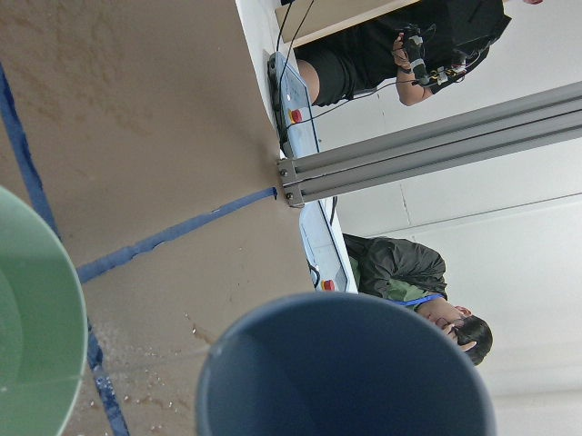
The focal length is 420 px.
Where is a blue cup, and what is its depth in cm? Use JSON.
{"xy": [255, 385], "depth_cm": 16.6}
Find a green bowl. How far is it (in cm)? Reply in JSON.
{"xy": [43, 315], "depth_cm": 18.6}
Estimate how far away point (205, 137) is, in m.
0.42
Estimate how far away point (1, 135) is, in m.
0.22
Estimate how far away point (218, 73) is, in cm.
48.1
